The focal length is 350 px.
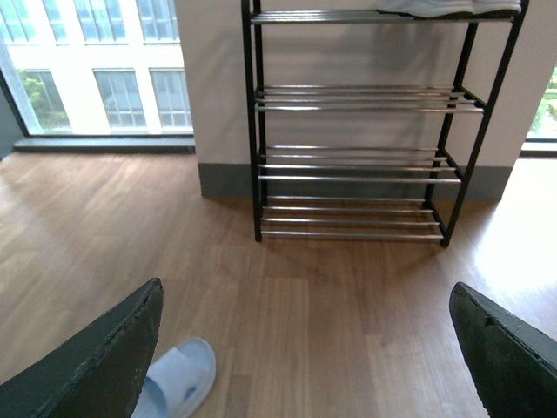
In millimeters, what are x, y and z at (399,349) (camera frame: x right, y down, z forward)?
(231, 260, 657)

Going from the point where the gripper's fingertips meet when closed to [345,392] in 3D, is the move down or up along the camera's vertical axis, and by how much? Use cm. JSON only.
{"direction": "down", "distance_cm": 28.5}

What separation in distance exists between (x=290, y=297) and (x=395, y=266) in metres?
0.276

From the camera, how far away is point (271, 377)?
0.619 m

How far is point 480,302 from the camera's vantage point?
0.087 metres

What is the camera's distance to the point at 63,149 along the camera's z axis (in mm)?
1421

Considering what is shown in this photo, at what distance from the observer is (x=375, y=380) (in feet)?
1.984

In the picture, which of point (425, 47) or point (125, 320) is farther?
point (425, 47)

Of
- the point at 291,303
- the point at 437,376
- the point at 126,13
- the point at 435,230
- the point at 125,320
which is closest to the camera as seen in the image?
the point at 125,320

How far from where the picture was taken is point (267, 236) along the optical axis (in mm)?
947

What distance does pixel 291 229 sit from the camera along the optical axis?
0.963 m

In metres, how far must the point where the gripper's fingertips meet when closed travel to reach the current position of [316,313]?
0.665

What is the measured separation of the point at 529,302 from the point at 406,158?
1.599ft

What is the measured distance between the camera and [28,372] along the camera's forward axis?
2.49 inches

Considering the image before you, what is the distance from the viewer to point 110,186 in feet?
3.973

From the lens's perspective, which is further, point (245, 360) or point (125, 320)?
point (245, 360)

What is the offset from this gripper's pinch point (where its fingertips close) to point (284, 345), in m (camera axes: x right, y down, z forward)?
(0.003, 0.235, 0.572)

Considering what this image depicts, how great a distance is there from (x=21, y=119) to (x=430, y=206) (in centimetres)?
164.2

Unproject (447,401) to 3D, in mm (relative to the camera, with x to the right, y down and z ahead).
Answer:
(284, 316, 576)

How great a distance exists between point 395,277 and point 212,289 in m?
0.426

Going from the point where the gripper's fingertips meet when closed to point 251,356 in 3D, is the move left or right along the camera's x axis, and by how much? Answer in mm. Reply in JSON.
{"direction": "left", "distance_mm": 60}

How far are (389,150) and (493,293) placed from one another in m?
0.463

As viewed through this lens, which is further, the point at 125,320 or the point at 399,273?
the point at 399,273

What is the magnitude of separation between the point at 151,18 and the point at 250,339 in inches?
45.90

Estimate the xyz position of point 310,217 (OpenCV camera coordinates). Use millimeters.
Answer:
(92, 12, 1019)

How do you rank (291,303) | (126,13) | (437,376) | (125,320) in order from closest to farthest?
(125,320) < (437,376) < (291,303) < (126,13)

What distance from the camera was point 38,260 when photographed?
88.3cm
